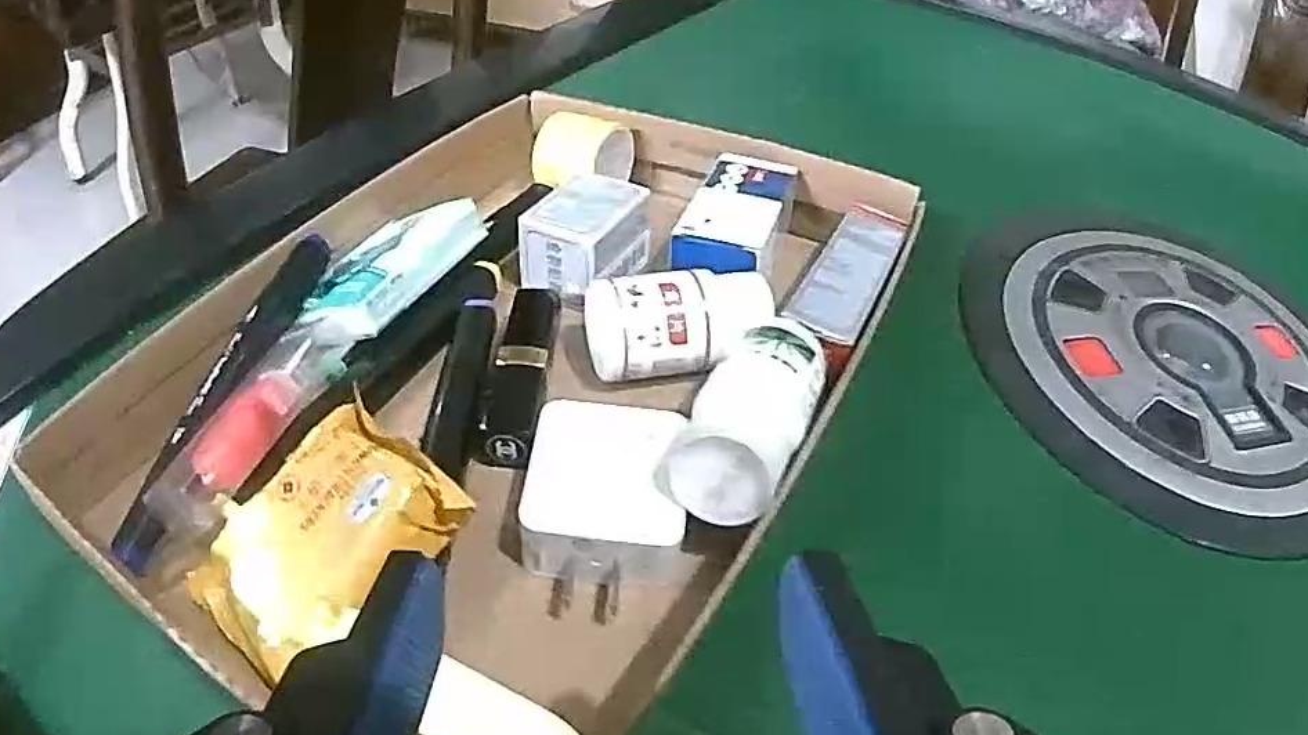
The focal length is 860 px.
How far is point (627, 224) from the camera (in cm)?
32.7
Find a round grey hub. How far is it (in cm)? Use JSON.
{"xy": [1177, 384], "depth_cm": 30.3}
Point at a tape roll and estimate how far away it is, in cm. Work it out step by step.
Pixel: (575, 149)
Edge pixels: (533, 147), (633, 156)
Span in pixels = √((633 − 533)² + (156 − 147)²) = 100 px
True span ≈ 4.7 cm
Depth = focal length × true span / span in pixels = 860 × 4.7 / 100 = 40.4 cm
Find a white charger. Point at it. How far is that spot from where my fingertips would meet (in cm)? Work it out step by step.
Where the fingertips would meet: pixel (614, 591), depth ≈ 12.9 cm
White charger: pixel (603, 474), depth ≈ 23.6 cm
Ahead = object depth − fingertip depth = 23.6 − 12.9 = 10.7 cm
Right of the fingertips ≈ -0.2 cm
Down from the fingertips ≈ -0.3 cm
Straight-line distance = √(ahead² + right² + down²) = √(10.7² + (-0.2)² + (-0.3)²) = 10.7 cm
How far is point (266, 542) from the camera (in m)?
0.21
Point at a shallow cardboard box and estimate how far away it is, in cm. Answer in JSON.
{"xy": [650, 637], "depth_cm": 22.5}
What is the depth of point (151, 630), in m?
0.22
